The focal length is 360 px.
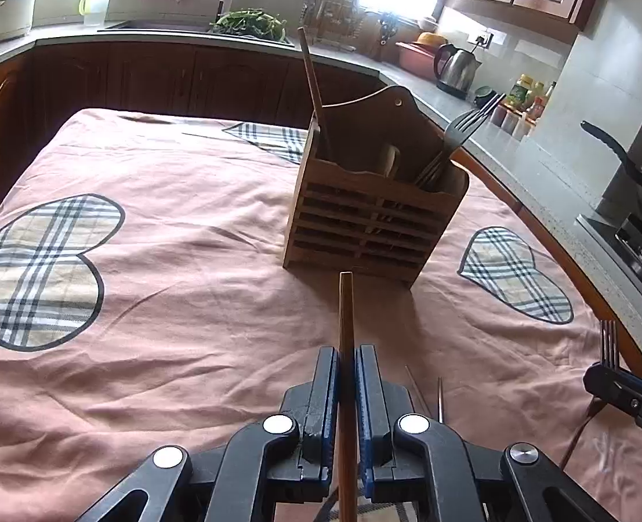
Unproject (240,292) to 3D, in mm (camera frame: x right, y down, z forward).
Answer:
(-70, 27, 304)

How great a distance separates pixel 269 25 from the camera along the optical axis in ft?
4.176

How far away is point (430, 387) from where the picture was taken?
27.9 centimetres

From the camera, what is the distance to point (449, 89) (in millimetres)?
1383

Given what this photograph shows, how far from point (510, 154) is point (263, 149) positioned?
0.657 m

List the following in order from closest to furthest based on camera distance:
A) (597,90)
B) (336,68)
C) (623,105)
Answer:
(623,105), (597,90), (336,68)

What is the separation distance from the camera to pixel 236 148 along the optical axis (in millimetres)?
513

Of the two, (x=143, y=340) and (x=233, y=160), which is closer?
(x=143, y=340)

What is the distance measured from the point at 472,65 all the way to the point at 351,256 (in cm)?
143.4

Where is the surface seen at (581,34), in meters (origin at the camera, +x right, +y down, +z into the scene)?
(0.767, -0.690, 0.696)

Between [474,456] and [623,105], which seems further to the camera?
[623,105]

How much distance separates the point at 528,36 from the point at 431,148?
1.421 meters

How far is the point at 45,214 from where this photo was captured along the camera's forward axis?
0.298 meters

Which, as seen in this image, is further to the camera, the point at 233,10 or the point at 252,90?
the point at 233,10

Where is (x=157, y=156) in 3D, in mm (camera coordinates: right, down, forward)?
(-226, -143, 442)

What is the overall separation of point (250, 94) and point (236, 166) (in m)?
0.956

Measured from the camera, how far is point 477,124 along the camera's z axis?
0.311 metres

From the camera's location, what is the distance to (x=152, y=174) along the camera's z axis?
0.406 metres

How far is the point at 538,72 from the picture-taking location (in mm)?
1116

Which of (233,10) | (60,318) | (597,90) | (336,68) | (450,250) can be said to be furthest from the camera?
(233,10)

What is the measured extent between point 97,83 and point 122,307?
4.224ft

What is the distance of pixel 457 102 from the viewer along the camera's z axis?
48.99 inches
